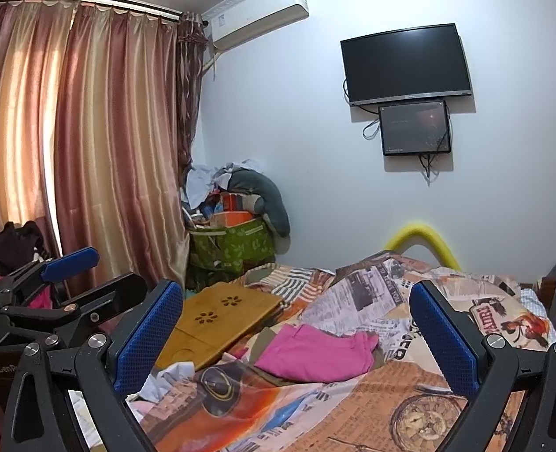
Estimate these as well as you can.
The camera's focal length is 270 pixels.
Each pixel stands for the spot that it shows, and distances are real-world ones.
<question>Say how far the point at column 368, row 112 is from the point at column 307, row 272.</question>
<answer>The real-world distance between the point at column 368, row 112 and the point at column 307, row 272 is approximately 1.02 m.</answer>
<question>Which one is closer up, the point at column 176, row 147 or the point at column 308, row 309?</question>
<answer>Of the point at column 176, row 147 and the point at column 308, row 309, the shallower in depth is the point at column 308, row 309.</answer>
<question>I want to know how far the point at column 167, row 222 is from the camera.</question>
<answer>The distance between the camera and the point at column 167, row 222 comes out to 1.82 m.</answer>
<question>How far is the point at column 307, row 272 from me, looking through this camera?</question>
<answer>The point at column 307, row 272 appears at a camera distance of 1.24 m.</answer>
